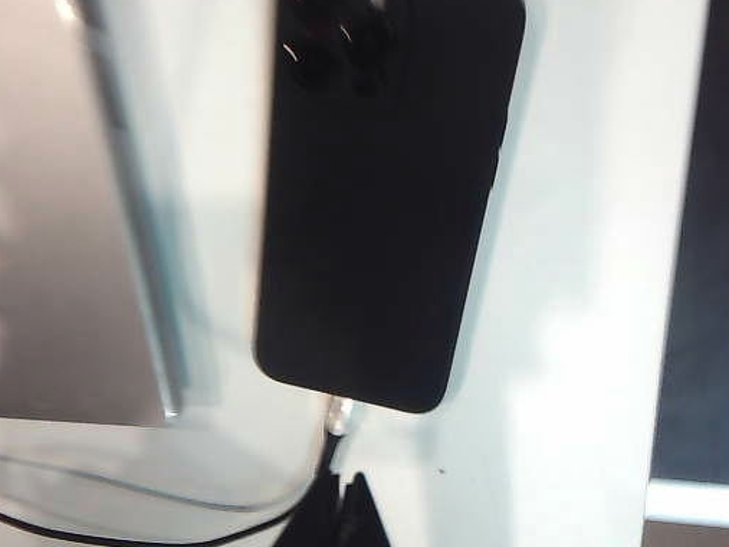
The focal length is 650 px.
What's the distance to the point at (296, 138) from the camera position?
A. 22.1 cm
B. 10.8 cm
A
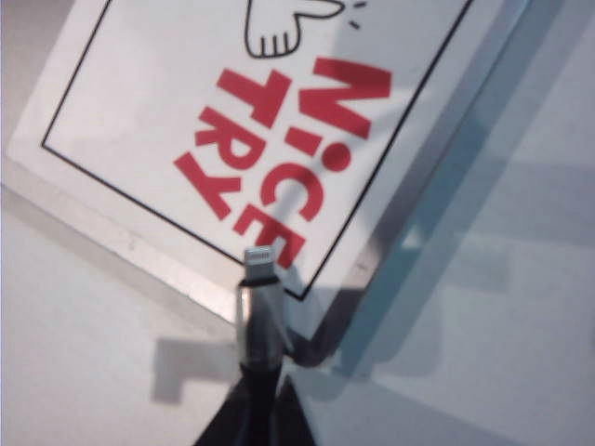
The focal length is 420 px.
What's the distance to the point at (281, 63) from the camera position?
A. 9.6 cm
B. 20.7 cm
A
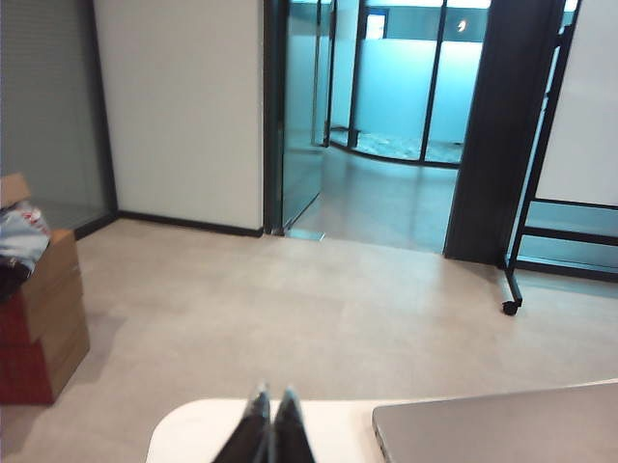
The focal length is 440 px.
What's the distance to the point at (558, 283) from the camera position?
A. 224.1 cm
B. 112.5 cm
A
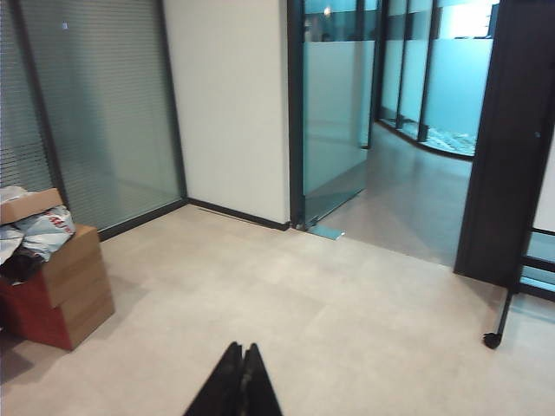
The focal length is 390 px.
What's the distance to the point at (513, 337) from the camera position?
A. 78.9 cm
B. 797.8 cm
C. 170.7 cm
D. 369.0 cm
C
